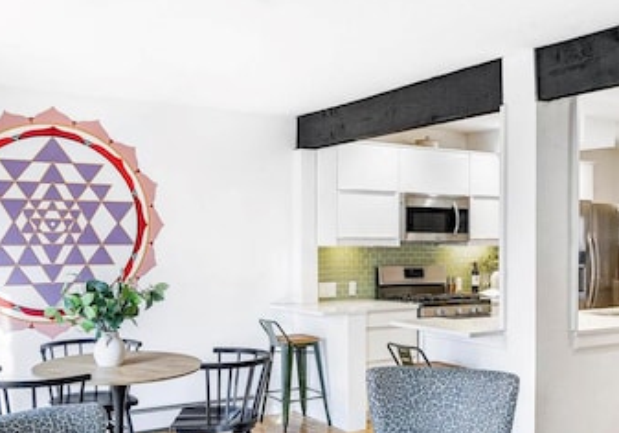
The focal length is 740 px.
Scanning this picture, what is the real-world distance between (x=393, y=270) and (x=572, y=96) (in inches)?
131

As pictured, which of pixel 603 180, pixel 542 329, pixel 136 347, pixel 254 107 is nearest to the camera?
pixel 542 329

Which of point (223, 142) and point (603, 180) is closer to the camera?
point (223, 142)

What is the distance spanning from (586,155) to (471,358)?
13.6ft

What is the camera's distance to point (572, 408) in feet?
12.8

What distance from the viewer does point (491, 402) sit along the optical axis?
2.89 metres

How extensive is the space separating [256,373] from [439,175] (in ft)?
7.99

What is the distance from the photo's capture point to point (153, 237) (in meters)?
5.48

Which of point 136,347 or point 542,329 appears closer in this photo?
point 542,329

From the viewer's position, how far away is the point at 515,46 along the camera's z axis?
12.8 feet

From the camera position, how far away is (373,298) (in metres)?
6.78

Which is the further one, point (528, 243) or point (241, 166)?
point (241, 166)

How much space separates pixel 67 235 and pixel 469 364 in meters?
2.83

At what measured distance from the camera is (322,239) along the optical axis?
6.07 meters

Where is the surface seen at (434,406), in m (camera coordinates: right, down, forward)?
(0.52, 0.78, 3.00)

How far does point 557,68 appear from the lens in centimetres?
380

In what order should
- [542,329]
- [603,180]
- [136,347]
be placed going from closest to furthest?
[542,329] < [136,347] < [603,180]

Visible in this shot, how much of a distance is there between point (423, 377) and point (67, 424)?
1.43 m

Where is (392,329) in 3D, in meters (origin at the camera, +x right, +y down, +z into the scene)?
(0.65, 0.89, 5.75)

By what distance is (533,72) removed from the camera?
390 cm

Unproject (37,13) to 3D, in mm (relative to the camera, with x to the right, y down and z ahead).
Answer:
(-1205, -893, 3435)

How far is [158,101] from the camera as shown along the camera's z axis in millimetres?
5517

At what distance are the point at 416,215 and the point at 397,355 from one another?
224 cm
